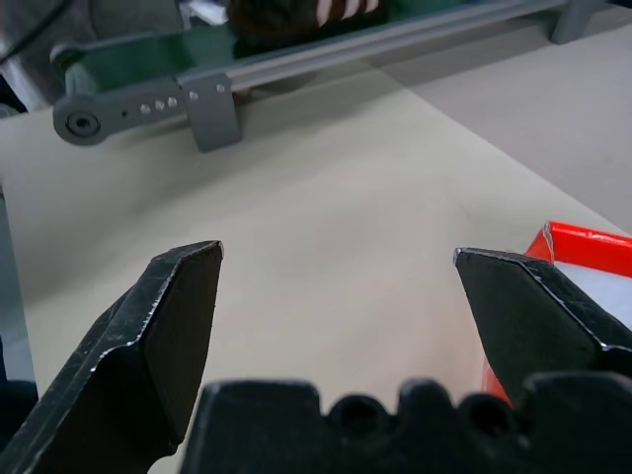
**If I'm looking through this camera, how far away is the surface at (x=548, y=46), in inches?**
Roughly 16.6 inches

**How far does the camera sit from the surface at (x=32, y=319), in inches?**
Roughly 9.1 inches

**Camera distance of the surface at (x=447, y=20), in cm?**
Roughly 34.5 centimeters

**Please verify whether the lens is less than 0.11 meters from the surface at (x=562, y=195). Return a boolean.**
False

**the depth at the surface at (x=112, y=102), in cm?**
Roughly 27.5 centimeters

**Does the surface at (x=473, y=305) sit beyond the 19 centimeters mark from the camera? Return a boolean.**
False

